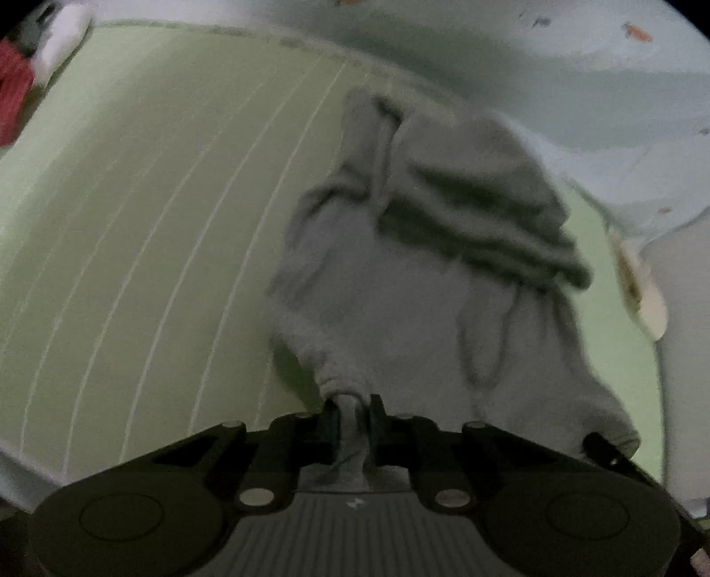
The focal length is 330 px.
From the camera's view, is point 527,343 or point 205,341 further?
point 527,343

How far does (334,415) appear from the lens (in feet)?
0.346

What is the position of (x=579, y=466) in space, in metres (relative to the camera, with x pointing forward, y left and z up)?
(0.060, -0.055, -0.038)

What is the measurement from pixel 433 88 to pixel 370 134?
28.9 cm

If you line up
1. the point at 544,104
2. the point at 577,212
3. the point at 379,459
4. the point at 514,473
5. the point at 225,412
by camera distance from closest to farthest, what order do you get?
the point at 514,473
the point at 379,459
the point at 225,412
the point at 544,104
the point at 577,212

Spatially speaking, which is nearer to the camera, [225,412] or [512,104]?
[225,412]

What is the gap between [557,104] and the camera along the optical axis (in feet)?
1.478

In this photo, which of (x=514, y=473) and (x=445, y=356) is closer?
(x=514, y=473)

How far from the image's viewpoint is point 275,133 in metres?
0.270

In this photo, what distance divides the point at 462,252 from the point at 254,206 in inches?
7.36

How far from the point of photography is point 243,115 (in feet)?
0.864

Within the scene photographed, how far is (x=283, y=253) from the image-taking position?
0.743ft

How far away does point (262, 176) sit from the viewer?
0.245m

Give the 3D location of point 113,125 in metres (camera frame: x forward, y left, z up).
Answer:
(0.201, 0.219, 0.168)

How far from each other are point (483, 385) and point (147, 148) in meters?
0.337

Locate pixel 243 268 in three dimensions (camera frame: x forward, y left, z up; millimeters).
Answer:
(210, 74, 28)

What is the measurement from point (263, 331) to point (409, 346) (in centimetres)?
10.0

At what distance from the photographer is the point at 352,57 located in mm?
419

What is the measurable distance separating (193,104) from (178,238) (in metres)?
0.162

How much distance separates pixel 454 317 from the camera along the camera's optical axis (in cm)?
25.5

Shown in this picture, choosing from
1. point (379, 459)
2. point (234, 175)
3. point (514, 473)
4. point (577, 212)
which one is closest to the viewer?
point (514, 473)

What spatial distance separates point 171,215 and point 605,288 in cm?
65.3

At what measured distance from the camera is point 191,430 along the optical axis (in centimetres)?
16.1
